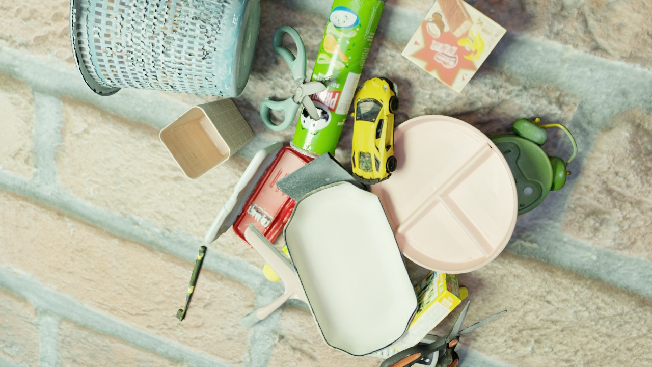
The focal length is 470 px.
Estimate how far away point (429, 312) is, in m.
0.732
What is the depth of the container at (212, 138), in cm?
72.9
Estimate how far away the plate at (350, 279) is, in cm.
71.9
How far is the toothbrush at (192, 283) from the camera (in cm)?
90.4
